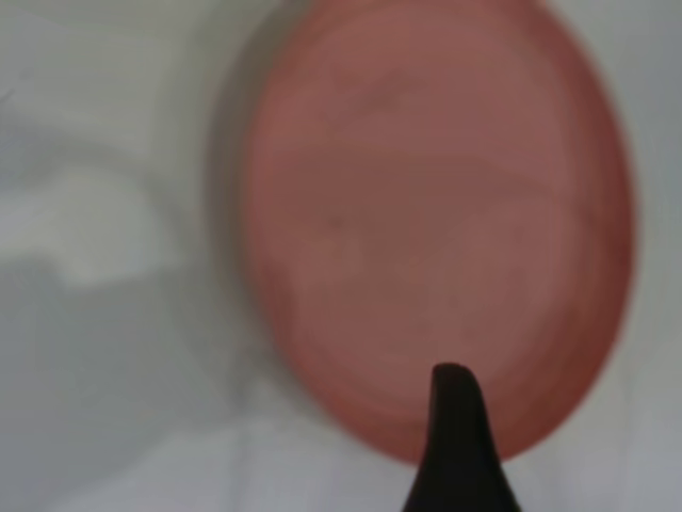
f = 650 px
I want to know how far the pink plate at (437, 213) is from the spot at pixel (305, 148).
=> 0.066 meters
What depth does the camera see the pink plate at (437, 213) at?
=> 0.274 meters
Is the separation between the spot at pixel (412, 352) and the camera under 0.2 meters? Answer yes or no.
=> no
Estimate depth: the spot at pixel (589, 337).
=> 0.302 meters
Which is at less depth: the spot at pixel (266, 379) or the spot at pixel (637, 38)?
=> the spot at pixel (266, 379)
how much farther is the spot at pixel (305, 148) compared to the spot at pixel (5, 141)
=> 0.046 meters
